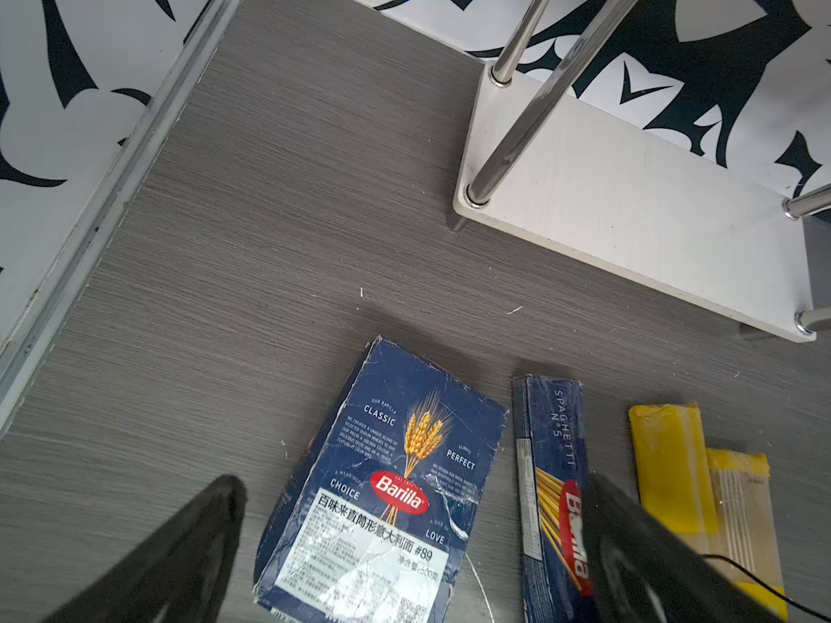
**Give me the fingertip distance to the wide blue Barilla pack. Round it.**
19 centimeters

